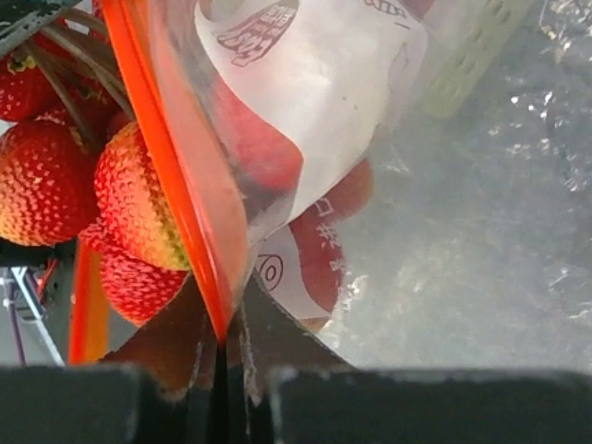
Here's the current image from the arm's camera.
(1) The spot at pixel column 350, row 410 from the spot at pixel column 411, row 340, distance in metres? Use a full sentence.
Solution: The spot at pixel column 350, row 410 and the spot at pixel column 411, row 340 are 0.337 m apart.
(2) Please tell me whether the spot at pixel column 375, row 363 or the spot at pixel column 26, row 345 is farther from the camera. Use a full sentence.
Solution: Of the spot at pixel column 375, row 363 and the spot at pixel column 26, row 345, the camera is farther from the spot at pixel column 26, row 345.
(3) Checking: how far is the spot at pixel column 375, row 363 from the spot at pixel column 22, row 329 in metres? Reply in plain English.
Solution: Straight-line distance, the spot at pixel column 375, row 363 to the spot at pixel column 22, row 329: 0.407 m.
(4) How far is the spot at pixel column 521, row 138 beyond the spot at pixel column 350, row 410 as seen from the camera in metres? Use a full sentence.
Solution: Seen from the camera, the spot at pixel column 521, row 138 lies further off than the spot at pixel column 350, row 410 by about 0.294 m.
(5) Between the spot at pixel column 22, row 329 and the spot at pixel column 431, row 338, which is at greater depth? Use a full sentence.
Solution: In this photo, of the spot at pixel column 22, row 329 and the spot at pixel column 431, row 338, the more distant one is the spot at pixel column 22, row 329.
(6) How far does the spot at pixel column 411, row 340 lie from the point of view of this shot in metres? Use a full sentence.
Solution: The spot at pixel column 411, row 340 appears at a camera distance of 0.360 m.
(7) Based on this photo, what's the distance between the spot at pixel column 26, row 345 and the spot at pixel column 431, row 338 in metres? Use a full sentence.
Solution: As the crow flies, the spot at pixel column 26, row 345 to the spot at pixel column 431, row 338 is 0.438 m.
